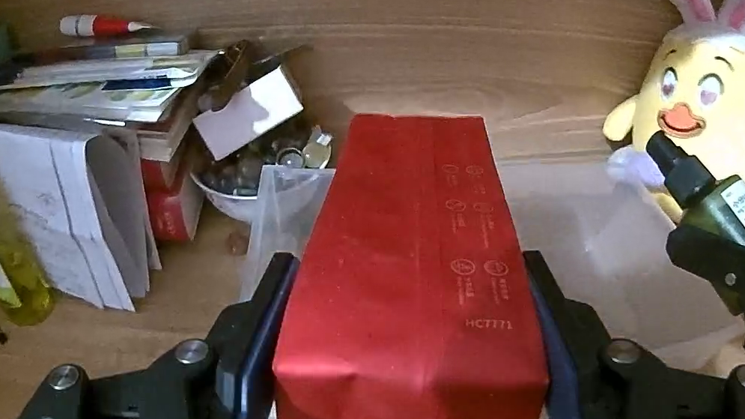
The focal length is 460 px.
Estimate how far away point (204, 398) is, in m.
0.067
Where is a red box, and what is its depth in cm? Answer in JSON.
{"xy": [410, 339], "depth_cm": 8.5}
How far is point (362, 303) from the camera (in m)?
0.093
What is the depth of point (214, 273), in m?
0.299
